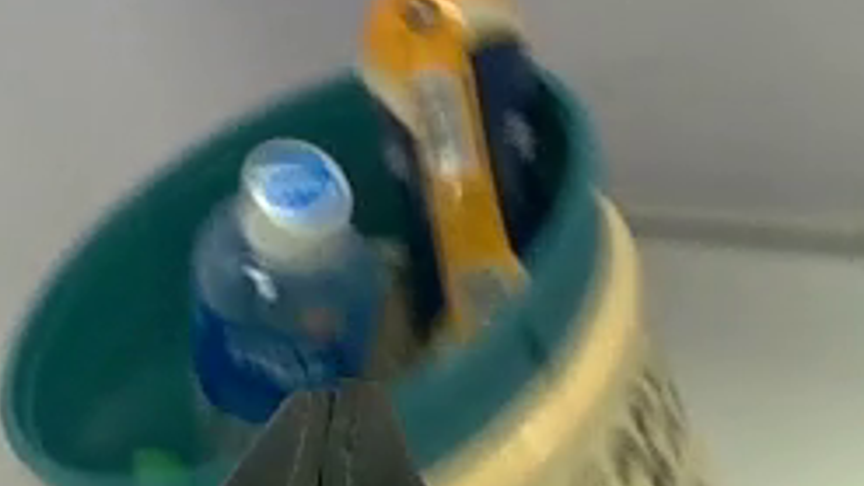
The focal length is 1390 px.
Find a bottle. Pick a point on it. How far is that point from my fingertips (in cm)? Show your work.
Where the fingertips would meet: at (335, 427), depth ≈ 14.9 cm
Bottle: at (288, 281), depth ≈ 44.2 cm
Forward = object depth - fingertip depth = 44.2 - 14.9 = 29.3 cm
Right of the fingertips ≈ -2.5 cm
Down from the fingertips ≈ -0.9 cm
Total distance = √(forward² + right² + down²) = √(29.3² + (-2.5)² + (-0.9)²) = 29.4 cm
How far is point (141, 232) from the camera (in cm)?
60.4
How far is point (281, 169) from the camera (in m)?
0.44
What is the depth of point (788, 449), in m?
0.71
